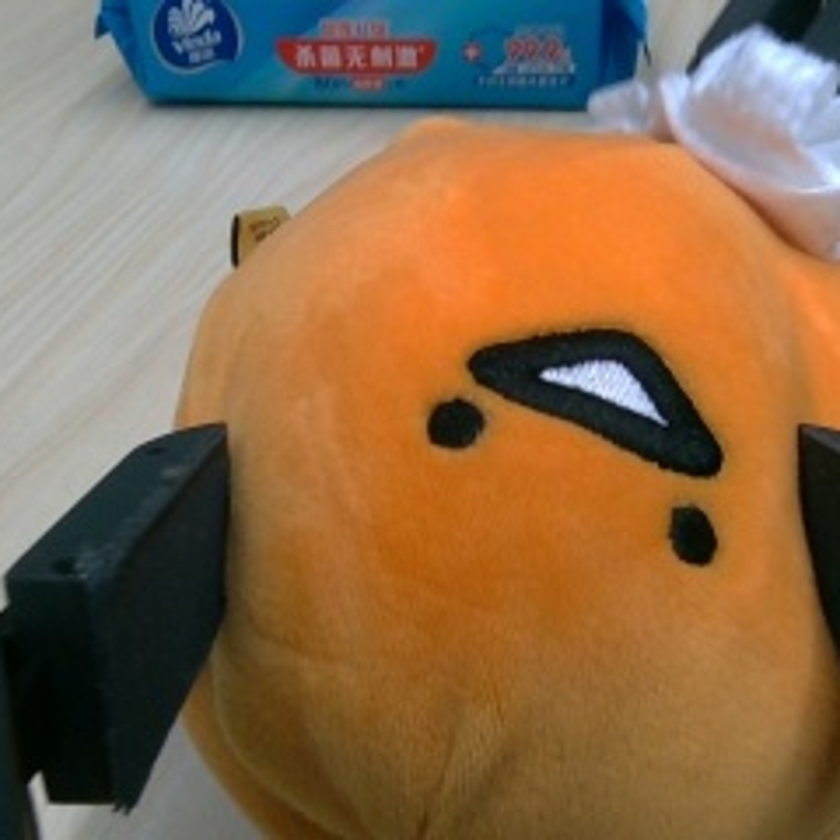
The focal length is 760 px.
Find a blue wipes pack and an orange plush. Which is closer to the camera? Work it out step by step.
Blue wipes pack: at (498, 54), depth ≈ 28.5 cm
Orange plush: at (526, 348), depth ≈ 8.3 cm
Compare the depths: 8.3 < 28.5
Answer: orange plush
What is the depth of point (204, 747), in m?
0.094
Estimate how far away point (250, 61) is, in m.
0.292
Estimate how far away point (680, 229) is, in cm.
9.0
